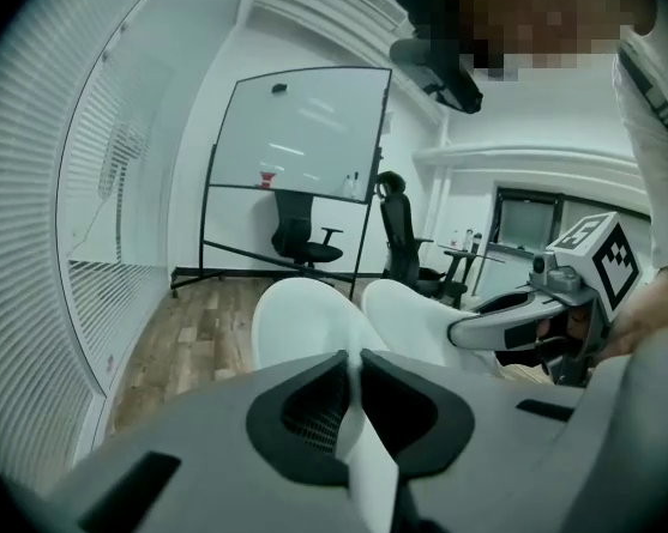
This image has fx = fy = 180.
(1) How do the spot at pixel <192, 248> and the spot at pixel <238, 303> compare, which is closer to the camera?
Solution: spot at pixel <238, 303>
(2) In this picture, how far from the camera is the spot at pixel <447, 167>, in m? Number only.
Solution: 2.18
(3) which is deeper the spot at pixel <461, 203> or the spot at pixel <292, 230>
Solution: spot at pixel <461, 203>
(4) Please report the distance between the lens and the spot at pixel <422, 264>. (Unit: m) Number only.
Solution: 2.57
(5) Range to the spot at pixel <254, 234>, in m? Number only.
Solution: 1.63
